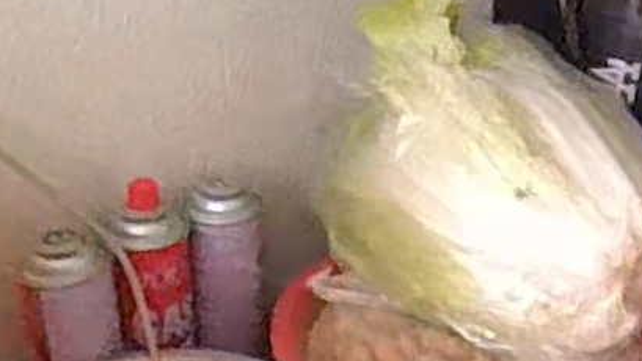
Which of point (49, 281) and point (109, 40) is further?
point (109, 40)

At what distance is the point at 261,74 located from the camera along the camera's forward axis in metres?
0.864

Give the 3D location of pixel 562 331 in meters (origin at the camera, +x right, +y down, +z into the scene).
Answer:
(0.156, 0.098, 0.655)

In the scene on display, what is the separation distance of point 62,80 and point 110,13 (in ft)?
0.212

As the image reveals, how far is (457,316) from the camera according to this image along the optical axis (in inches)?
26.76

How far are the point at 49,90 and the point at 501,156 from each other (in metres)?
0.367

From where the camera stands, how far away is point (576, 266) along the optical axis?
631 mm

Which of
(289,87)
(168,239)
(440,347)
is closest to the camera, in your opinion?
(440,347)

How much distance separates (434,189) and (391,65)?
0.101m

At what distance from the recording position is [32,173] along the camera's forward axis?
0.808 metres

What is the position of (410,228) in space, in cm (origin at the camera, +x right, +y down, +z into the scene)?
(6.0, 3.2, 67.7)

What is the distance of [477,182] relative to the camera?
25.19 inches

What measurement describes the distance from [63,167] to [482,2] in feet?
1.281

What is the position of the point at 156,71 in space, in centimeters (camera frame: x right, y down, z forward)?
(-13.4, -8.9, 83.0)

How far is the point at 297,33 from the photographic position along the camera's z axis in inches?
34.03

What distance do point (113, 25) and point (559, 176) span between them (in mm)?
377

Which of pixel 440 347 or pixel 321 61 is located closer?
pixel 440 347

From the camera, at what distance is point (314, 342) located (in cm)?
74.7

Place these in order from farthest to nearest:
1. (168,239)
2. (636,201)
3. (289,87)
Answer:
1. (289,87)
2. (168,239)
3. (636,201)

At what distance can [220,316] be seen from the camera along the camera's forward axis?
82.0 centimetres

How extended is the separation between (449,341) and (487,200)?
0.118 m

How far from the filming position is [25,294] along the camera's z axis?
2.440 feet
